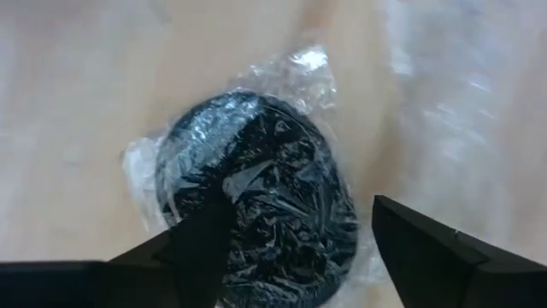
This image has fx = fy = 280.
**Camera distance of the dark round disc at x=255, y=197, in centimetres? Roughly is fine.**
11 centimetres.

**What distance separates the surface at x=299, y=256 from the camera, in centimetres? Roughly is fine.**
11 centimetres.

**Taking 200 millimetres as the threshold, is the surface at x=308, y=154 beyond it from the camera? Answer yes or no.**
No.

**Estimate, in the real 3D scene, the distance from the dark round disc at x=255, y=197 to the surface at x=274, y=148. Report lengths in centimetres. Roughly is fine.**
2 centimetres.

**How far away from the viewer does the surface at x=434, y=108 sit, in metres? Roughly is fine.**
0.11 metres.

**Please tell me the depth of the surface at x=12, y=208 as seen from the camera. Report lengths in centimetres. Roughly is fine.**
12 centimetres.

